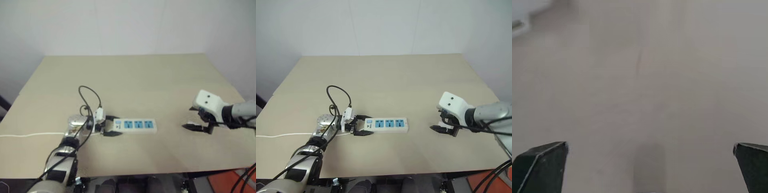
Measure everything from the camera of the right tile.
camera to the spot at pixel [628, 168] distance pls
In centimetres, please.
I'd say 18.2 centimetres.

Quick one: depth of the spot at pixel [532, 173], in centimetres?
Somewhere near 6.7 centimetres.

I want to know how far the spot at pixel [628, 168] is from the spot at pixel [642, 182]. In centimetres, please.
roughly 1.5 centimetres

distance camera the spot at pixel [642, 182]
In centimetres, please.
The depth is 18.4 centimetres.

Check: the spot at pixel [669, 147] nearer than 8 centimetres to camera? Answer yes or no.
no

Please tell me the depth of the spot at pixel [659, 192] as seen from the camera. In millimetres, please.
The spot at pixel [659, 192] sits about 186 millimetres away.

